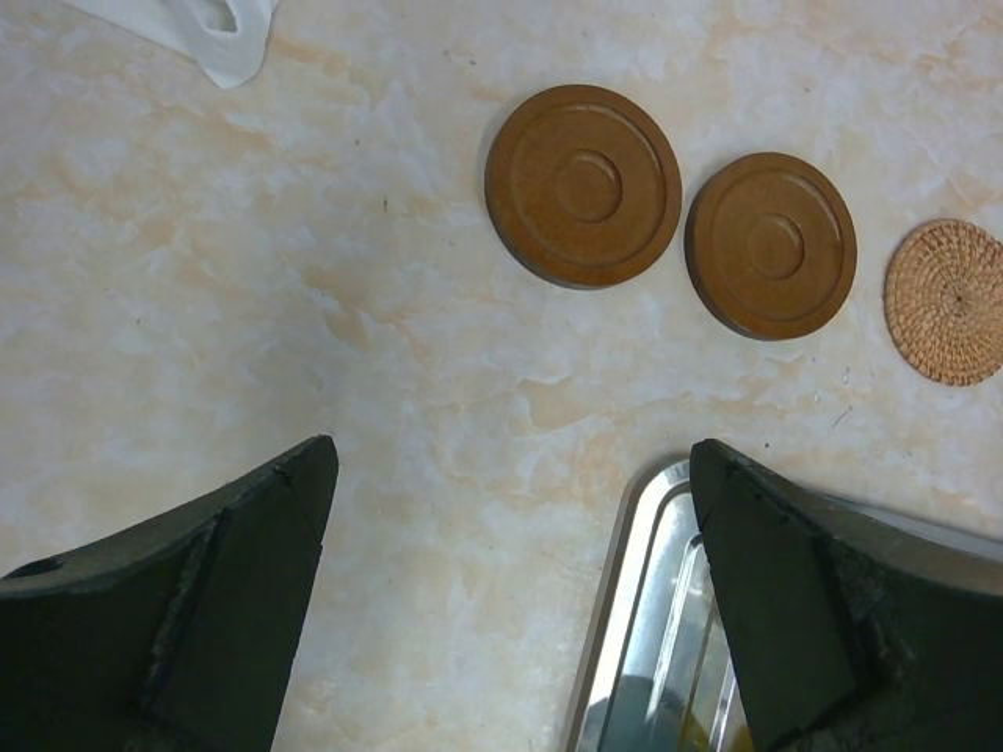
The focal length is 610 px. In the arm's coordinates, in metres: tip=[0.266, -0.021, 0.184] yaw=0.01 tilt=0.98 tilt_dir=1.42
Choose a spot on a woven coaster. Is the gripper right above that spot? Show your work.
Woven coaster: at (945, 273)
Spot straight below the gripper: (440, 445)
Gap right in the image ≈ 0.322 m
Gap up in the image ≈ 0.107 m
Image right, in the arm's axes = (cos(yaw), sin(yaw)) = (cos(0.01), sin(0.01)) = (1.000, 0.010)
Image up, in the arm's axes = (-sin(yaw), cos(yaw)) = (-0.010, 1.000)
Move = gap right × image right + gap up × image up = 0.322 × (1.000, 0.010) + 0.107 × (-0.010, 1.000) = (0.321, 0.110) m
New position = tip + move = (0.266, -0.021) + (0.321, 0.110) = (0.587, 0.089) m
Length of the move = √(0.321² + 0.110²) = 0.339 m
Lined up (within 0.02 m)? 0.339 ≥ 0.02, so no
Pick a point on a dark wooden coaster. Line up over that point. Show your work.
Dark wooden coaster: at (583, 187)
Spot straight below the gripper: (440, 445)
Gap right in the image ≈ 0.074 m
Gap up in the image ≈ 0.137 m
Image right, in the arm's axes = (cos(yaw), sin(yaw)) = (cos(0.01), sin(0.01)) = (1.000, 0.010)
Image up, in the arm's axes = (-sin(yaw), cos(yaw)) = (-0.010, 1.000)
Move = gap right × image right + gap up × image up = 0.074 × (1.000, 0.010) + 0.137 × (-0.010, 1.000) = (0.073, 0.138) m
New position = tip + move = (0.266, -0.021) + (0.073, 0.138) = (0.339, 0.117) m
Length of the move = √(0.073² + 0.138²) = 0.156 m
Lined up before moving (within 0.02 m)? 0.156 ≥ 0.02, so no
